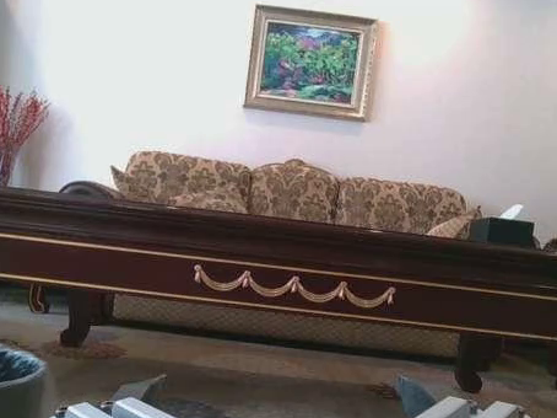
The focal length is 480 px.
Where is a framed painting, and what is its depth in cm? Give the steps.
Pixel: (312, 57)
Edge pixels: (251, 55), (370, 70)
Apparent span = √((370 - 251)² + (70 - 55)²) = 120 px
True span ≈ 77.5 cm
Depth = focal length × true span / apparent span = 480 × 77.5 / 120 = 310.0 cm
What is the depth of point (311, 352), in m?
2.22
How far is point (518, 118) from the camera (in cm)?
310.4
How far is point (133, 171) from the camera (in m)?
2.83
